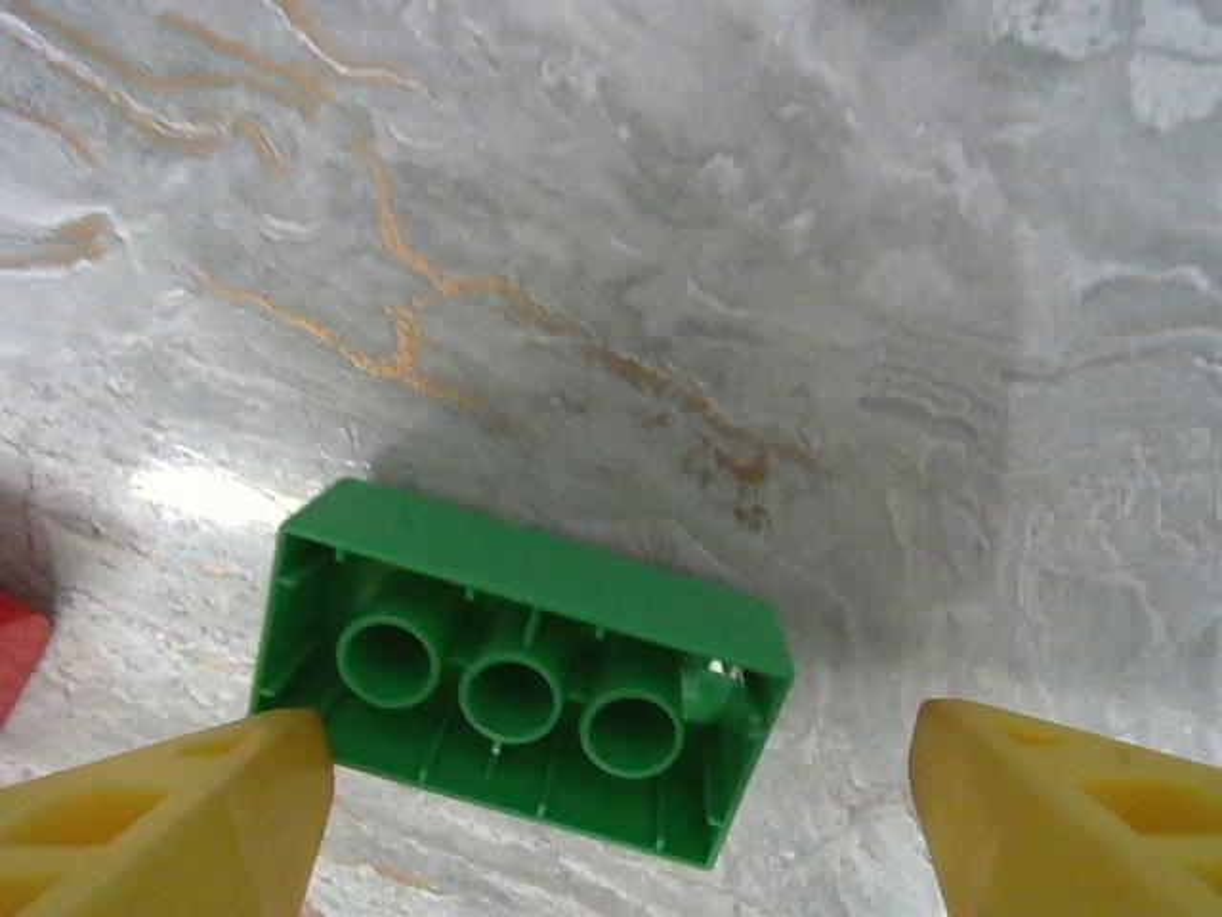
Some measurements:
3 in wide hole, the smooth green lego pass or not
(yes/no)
Yes
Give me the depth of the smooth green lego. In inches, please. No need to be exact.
3 in
